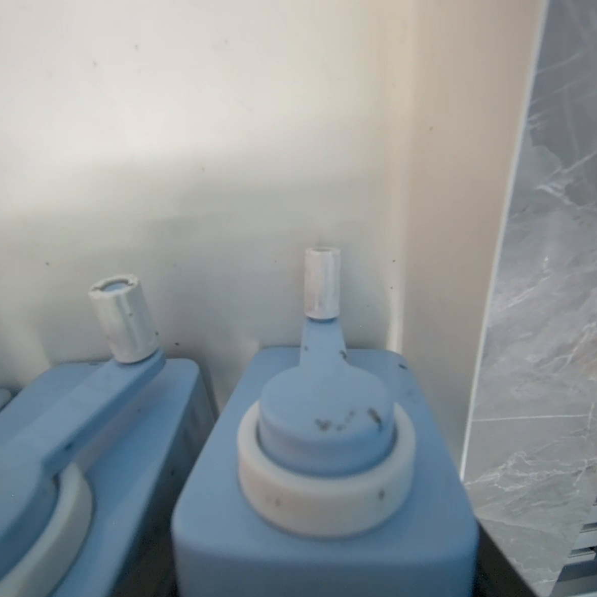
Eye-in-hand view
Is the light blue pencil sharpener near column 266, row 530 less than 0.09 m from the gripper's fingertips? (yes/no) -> Yes.
